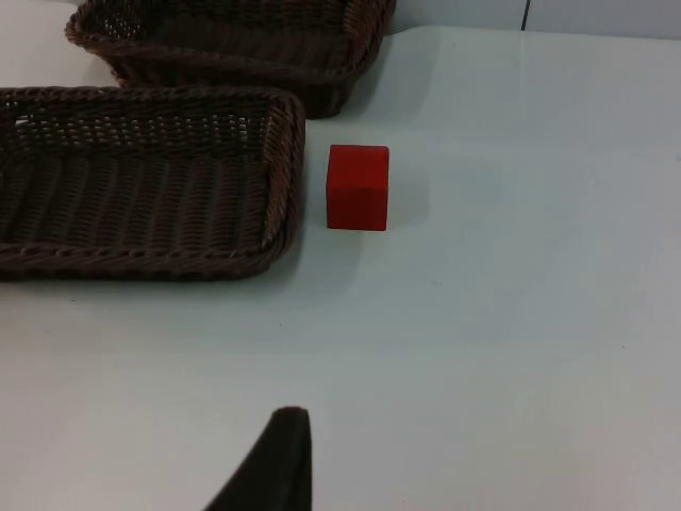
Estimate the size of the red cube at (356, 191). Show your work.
Actual size ≈ 6.6 cm
Edge pixels: (355, 229), (358, 145)
Size in the image = √((358 - 355)² + (229 - 145)²) = 84 px
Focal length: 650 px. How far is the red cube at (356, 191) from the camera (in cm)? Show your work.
Distance = focal length × actual size / size in the image = 650 × 6.6 / 84 = 51.1 cm
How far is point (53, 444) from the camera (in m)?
0.410
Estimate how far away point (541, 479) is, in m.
0.389
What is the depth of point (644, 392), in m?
0.425
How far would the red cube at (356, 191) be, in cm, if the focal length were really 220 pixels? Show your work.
Distance = focal length × actual size / size in the image = 220 × 6.6 / 84 = 17.3 cm
